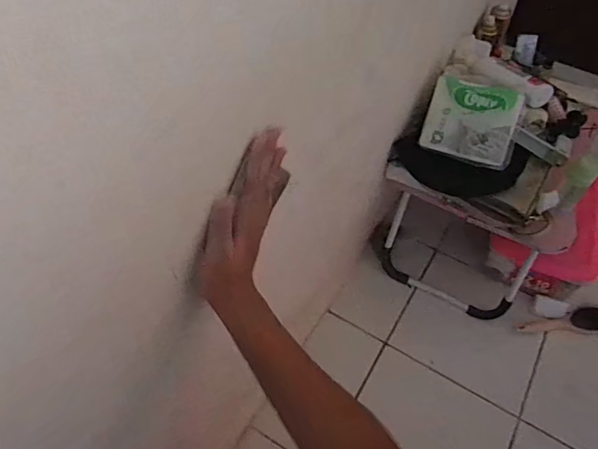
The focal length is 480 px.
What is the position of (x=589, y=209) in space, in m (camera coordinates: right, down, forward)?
(0.618, -0.032, 1.010)

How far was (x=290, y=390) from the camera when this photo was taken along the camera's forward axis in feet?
1.595

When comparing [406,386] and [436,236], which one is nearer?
[406,386]

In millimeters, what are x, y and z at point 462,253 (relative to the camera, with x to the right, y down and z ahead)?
(414, 74, 1213)

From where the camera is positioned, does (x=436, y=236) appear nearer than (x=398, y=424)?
No

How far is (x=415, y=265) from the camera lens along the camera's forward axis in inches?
50.41

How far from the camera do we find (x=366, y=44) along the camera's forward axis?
0.637 metres

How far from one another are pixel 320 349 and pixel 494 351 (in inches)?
16.26

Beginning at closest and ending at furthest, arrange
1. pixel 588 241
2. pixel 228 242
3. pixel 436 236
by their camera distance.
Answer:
pixel 228 242 → pixel 588 241 → pixel 436 236

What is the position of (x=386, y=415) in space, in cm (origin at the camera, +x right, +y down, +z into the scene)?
(19.3, 41.8, 105.4)

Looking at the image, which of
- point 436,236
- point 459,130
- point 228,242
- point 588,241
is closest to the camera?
point 228,242

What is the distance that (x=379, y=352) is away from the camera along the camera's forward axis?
1081 mm

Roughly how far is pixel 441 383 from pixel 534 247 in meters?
0.351

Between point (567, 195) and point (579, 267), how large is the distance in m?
0.214

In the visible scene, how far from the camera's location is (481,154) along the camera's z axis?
0.938 m

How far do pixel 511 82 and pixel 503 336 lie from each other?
577mm

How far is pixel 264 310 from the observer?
0.498 m

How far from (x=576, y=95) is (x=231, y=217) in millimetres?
1107

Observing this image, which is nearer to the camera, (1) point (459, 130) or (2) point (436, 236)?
(1) point (459, 130)

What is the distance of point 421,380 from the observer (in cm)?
104.9

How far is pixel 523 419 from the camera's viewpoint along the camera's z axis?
99.6 cm

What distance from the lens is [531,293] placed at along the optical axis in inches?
44.86

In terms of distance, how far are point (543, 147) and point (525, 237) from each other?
0.620 feet
